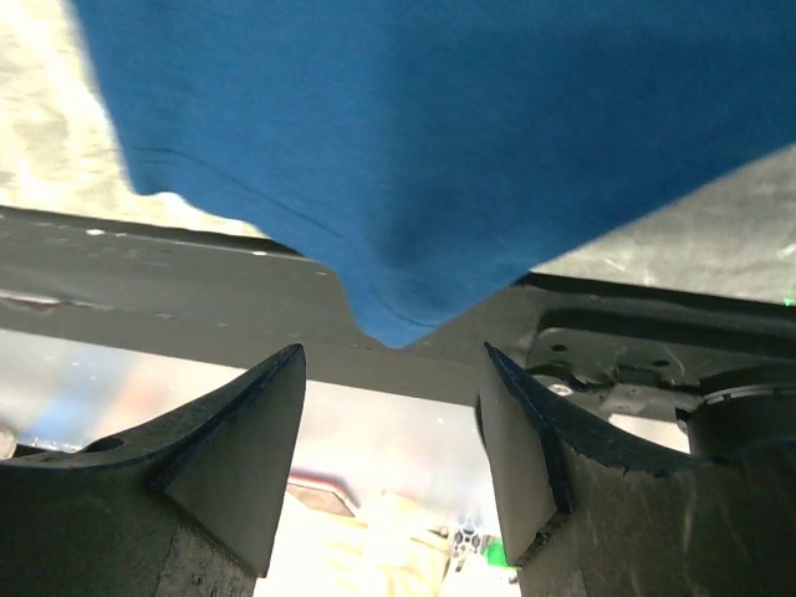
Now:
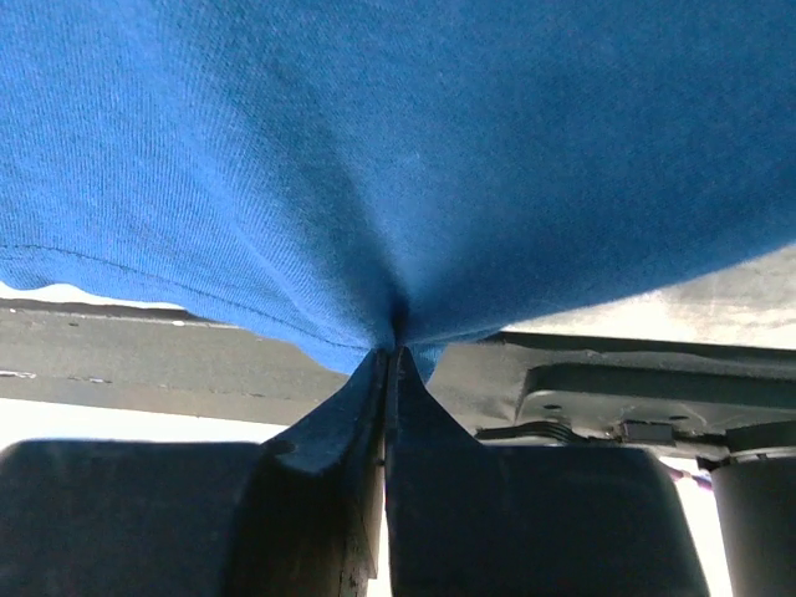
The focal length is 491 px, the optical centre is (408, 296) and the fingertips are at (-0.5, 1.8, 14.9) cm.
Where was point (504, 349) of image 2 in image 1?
[524, 290]
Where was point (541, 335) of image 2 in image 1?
[555, 276]
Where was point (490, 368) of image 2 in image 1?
[511, 310]
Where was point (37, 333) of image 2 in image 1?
[128, 261]
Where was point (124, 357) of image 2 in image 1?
[197, 290]
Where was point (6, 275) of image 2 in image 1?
[131, 178]
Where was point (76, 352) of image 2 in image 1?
[155, 283]
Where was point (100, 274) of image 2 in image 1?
[205, 183]
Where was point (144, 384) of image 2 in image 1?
[203, 322]
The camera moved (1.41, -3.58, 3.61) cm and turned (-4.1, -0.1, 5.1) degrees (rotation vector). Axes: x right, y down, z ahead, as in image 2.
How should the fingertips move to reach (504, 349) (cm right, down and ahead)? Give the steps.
In image 1: (524, 290)
Lens distortion: small
Without the rotation = (524, 290) rotated by (4.1, 0.1, -5.1) degrees = (523, 244)
Disparity in y = 244 − 349 = -105 px
Pixels from centre = 244 − 296 = -52 px
Depth = (focal length × move down − pixels from centre × move ahead) ÷ disparity = (491 × (-3.58) − (-52) × 3.61) ÷ (-105) = (-1757.78 − (-187.72)) ÷ (-105) = -1570.06 ÷ (-105) = 15.0 cm
Right of the camera = (x − centre x) × depth ÷ focal length = (504 − 408) × 15.0 ÷ 491 = 2.9 cm
Down from the camera = (y − centre y) × depth ÷ focal length = (349 − 296) × 15.0 ÷ 491 = 1.6 cm
From the fingertips = (right, down, depth) − fingertips = (2.9, 1.6, 15.0) − (-0.5, 1.8, 14.9) = (3.4, -0.2, 0.1) cm
Between the fingers? maybe
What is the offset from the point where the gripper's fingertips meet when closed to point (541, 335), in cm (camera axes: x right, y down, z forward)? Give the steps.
In image 1: (555, 276)
Lens distortion: small
Without the rotation = (555, 276) rotated by (4.1, 0.1, -5.1) degrees = (553, 228)
Disparity in y = 228 − 335 = -107 px
Pixels from centre = 228 − 296 = -68 px
Depth = (focal length × move down − pixels from centre × move ahead) ÷ disparity = (491 × (-3.58) − (-68) × 3.61) ÷ (-107) = (-1757.78 − (-245.48)) ÷ (-107) = -1512.3 ÷ (-107) = 14.1 cm
Right of the camera = (x − centre x) × depth ÷ focal length = (541 − 408) × 14.1 ÷ 491 = 3.8 cm
Down from the camera = (y − centre y) × depth ÷ focal length = (335 − 296) × 14.1 ÷ 491 = 1.1 cm
From the fingertips = (right, down, depth) − fingertips = (3.8, 1.1, 14.1) − (-0.5, 1.8, 14.9) = (4.3, -0.7, -0.8) cm
Between the fingers? maybe
